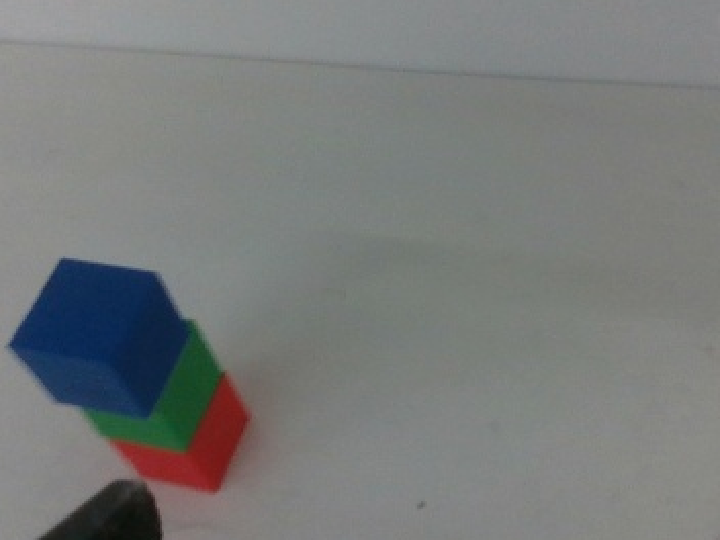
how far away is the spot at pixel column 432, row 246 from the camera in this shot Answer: Around 60.6 cm
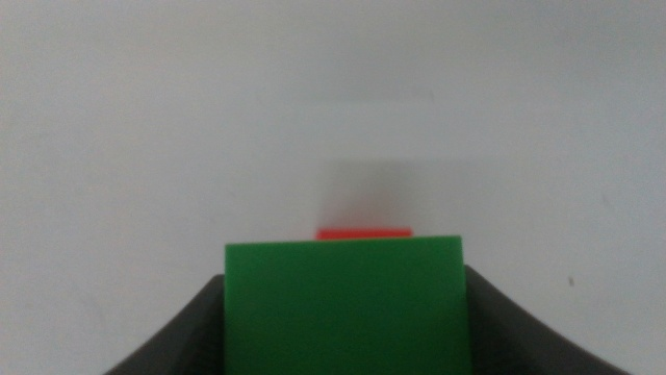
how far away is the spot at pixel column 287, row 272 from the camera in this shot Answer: Around 10.9 cm
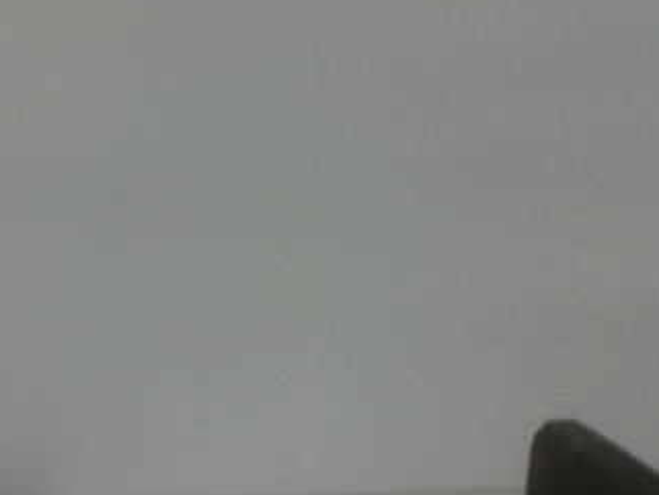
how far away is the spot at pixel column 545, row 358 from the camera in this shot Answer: Around 71.9 cm
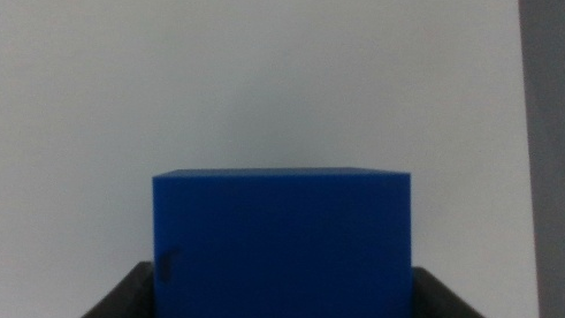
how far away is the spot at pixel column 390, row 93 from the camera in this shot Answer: Around 17.5 cm
